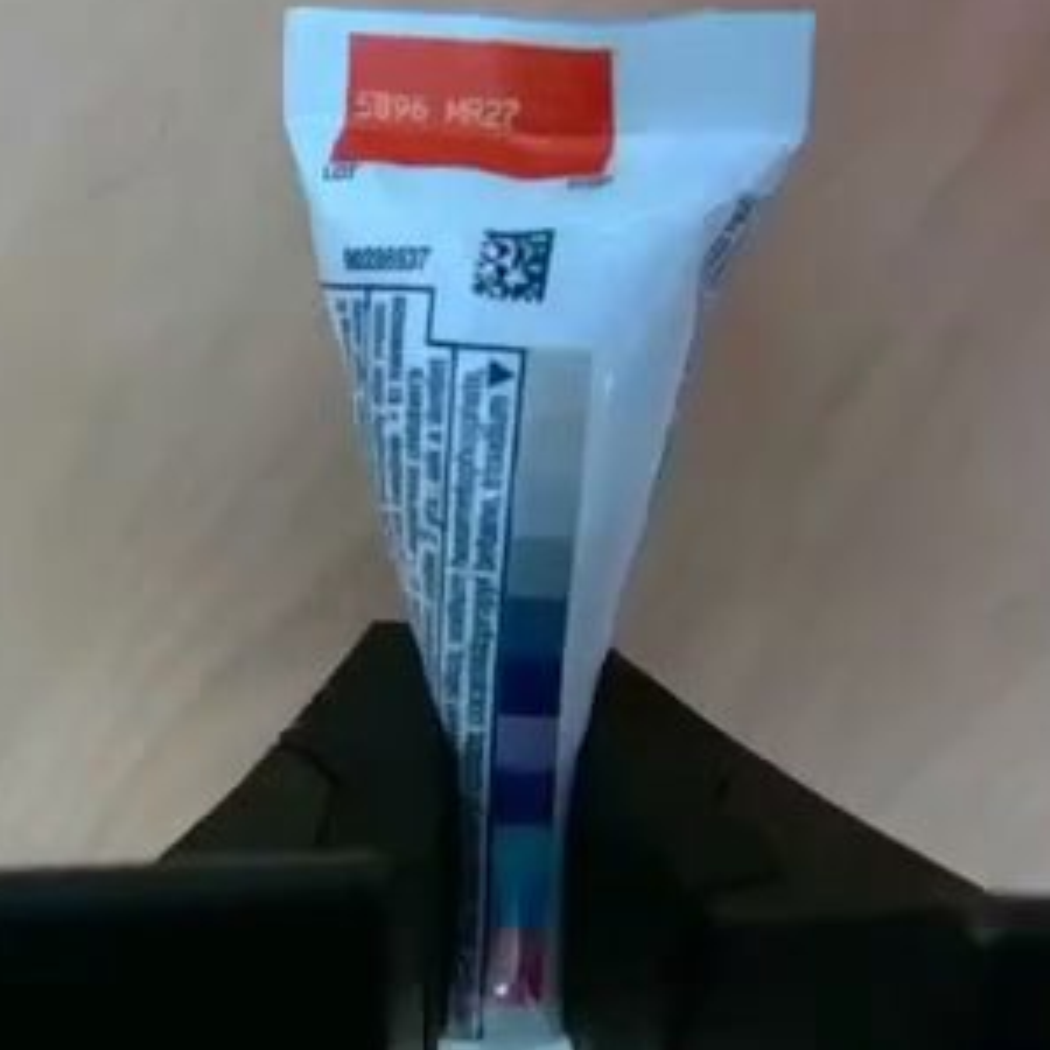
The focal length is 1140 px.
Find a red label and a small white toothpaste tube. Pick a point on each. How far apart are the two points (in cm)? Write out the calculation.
Red label: at (495, 106), depth ≈ 7.8 cm
Small white toothpaste tube: at (544, 159), depth ≈ 7.8 cm
Difference in the image plane ≈ 0.5 cm
Depth difference = 7.8 − 7.8 = 0.0 cm
Straight-line distance = √(difference in the image plane² + depth difference²) = √(0.5² + 0.0²) = 0.5 cm
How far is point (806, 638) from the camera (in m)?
0.111
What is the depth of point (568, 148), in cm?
7.8
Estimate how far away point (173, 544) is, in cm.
11.4
